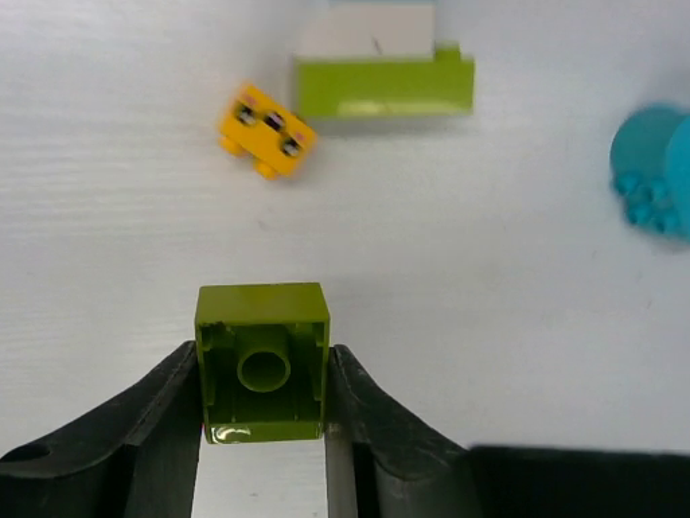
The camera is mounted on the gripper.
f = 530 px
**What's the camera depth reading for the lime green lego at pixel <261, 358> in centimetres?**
14.0

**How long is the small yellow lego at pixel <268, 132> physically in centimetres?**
3.2

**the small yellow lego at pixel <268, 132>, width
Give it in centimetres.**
2.0

